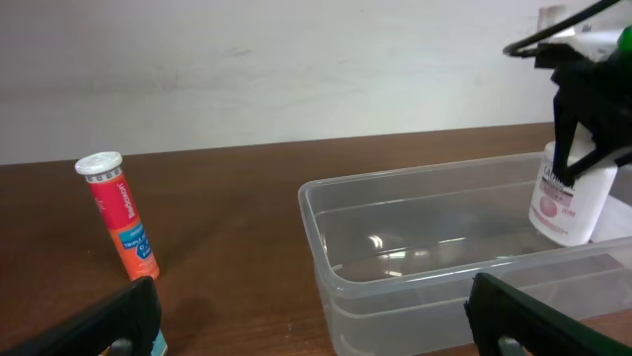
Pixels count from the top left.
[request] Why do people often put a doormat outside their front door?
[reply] To wipe dirt off their shoes
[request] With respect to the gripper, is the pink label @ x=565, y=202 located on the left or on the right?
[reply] right
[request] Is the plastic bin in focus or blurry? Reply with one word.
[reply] Focus
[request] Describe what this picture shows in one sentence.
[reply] A black robot gripper holds a white bottle over a clear plastic bin on a dark brown table, with a red and orange tube standing to the left.
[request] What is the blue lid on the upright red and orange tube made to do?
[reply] The tube's lid is white, not blue.
